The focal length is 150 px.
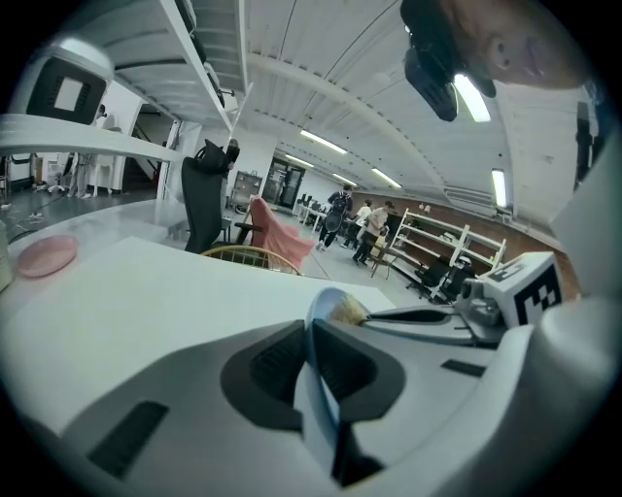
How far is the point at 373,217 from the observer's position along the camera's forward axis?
10.683 ft

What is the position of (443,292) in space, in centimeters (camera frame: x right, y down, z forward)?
(299.7, 99.9, 251.8)

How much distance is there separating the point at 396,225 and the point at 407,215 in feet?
1.740

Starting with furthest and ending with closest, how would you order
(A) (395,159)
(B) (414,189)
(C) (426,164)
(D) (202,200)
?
(B) (414,189), (A) (395,159), (C) (426,164), (D) (202,200)

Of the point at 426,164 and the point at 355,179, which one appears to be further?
the point at 355,179

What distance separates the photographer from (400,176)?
13.068 feet

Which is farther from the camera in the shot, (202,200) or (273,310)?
(202,200)

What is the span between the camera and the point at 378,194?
17.947ft

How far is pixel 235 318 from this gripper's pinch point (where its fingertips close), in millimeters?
186

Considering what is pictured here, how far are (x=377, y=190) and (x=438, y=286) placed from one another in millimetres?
4227

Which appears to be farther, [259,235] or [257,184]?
[257,184]

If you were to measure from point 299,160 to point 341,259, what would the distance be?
13.061 ft

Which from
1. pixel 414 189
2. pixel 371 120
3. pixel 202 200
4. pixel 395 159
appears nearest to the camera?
pixel 202 200

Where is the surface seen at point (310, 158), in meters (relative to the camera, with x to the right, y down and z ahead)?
(0.033, -3.386, 5.004)

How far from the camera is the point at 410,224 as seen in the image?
4.134 m

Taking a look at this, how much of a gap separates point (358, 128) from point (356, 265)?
312.8 centimetres

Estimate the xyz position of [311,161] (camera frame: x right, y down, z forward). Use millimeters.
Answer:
(70, -3300, 5073)

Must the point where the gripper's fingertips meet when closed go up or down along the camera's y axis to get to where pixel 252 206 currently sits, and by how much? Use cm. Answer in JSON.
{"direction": "up", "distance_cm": 45.2}

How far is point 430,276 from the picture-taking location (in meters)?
2.953

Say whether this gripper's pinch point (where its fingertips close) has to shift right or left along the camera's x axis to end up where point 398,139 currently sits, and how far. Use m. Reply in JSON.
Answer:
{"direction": "right", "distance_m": 1.743}

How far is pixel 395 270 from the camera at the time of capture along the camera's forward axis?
4.163 m

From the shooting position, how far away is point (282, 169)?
4802 millimetres

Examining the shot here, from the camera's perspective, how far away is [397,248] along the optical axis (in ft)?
14.615

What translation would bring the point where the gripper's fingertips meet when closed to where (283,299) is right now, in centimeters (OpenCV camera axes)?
(-6.6, 5.9, 19.8)

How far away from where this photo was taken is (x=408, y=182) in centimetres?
410.4

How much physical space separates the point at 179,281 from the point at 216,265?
0.325 feet

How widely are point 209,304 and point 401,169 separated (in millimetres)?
4996
